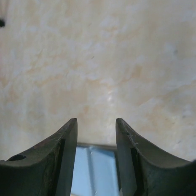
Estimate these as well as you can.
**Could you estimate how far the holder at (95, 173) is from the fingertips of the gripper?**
7.5 inches

